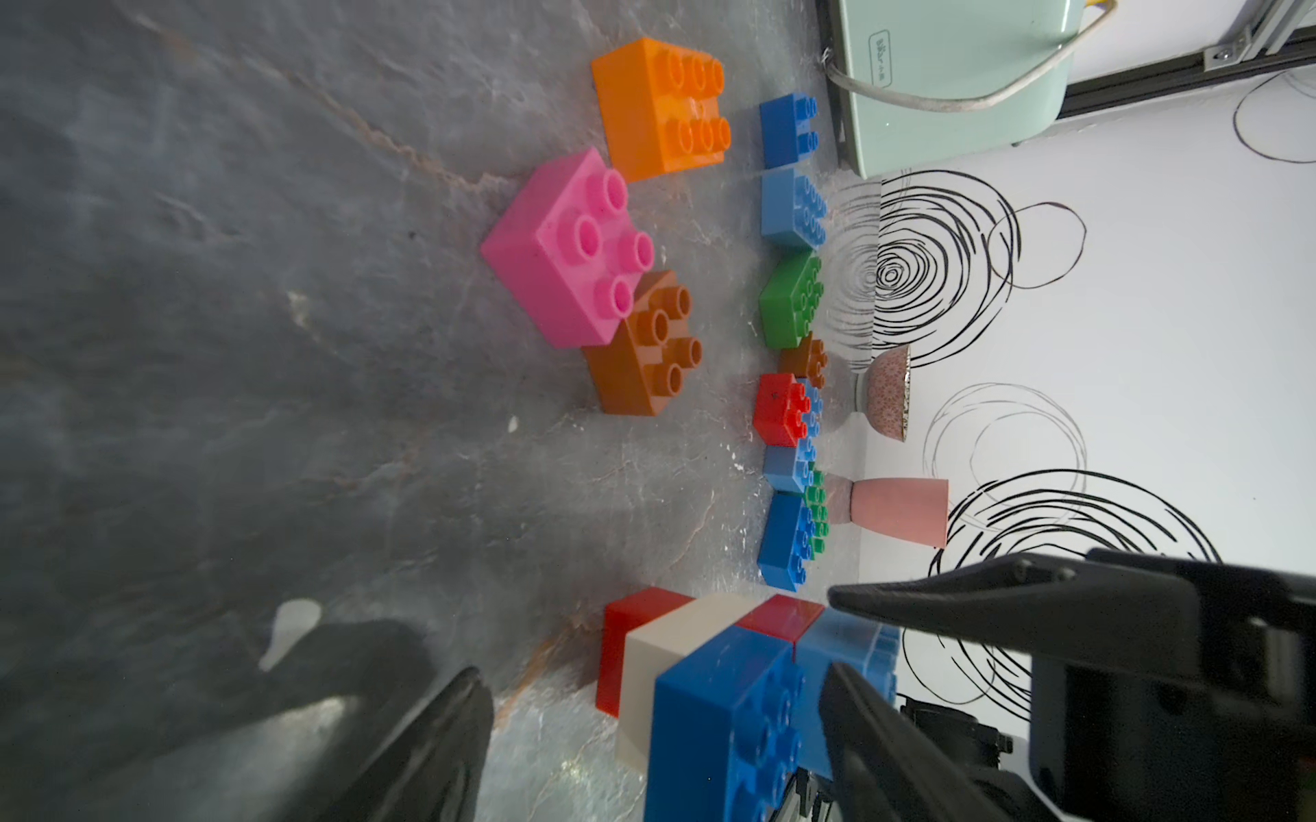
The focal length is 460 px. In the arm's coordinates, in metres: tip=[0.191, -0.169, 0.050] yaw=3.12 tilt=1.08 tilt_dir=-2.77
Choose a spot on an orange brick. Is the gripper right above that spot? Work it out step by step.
Orange brick: at (660, 83)
Going straight down, the gripper lands at: (509, 619)
Offset right in the picture ~ 0.048 m
Offset up in the picture ~ 0.134 m
Picture right, in the arm's axes = (cos(yaw), sin(yaw)) = (cos(3.12), sin(3.12)) = (-1.000, 0.022)
Picture up, in the arm's axes = (-sin(yaw), cos(yaw)) = (-0.022, -1.000)
Move = offset right * picture right + offset up * picture up = 0.048 * (-1.000, 0.022) + 0.134 * (-0.022, -1.000) = (-0.051, -0.133) m
New position = tip + move = (0.191, -0.169) + (-0.051, -0.133) = (0.140, -0.302) m
Length of the move = sqrt((-0.051)**2 + (-0.133)**2) = 0.142 m
Lined up (within 0.02 m)? 0.142 >= 0.02, so no
